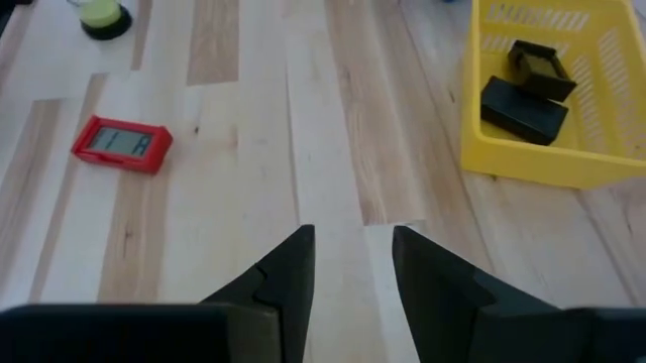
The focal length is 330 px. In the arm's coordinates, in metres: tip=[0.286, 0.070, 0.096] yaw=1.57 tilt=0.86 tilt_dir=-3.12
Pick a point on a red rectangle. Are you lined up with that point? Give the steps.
Red rectangle: at (121, 143)
Spot straight below the gripper: (343, 297)
Gap right in the picture ≈ -0.167 m
Gap up in the picture ≈ 0.110 m
Picture right, in the arm's axes = (cos(yaw), sin(yaw)) = (cos(1.57), sin(1.57)) = (0.001, 1.000)
Picture up, in the arm's axes = (-sin(yaw), cos(yaw)) = (-1.000, 0.001)
Move = gap right × picture right + gap up × picture up = -0.167 × (0.001, 1.000) + 0.110 × (-1.000, 0.001) = (-0.110, -0.167) m
Goal = tip + move = (0.286, 0.070) + (-0.110, -0.167) = (0.176, -0.097) m
Length of the move = √((-0.110)² + (-0.167)²) = 0.200 m
Lined up (within 0.02 m)? 0.200 ≥ 0.02, so no
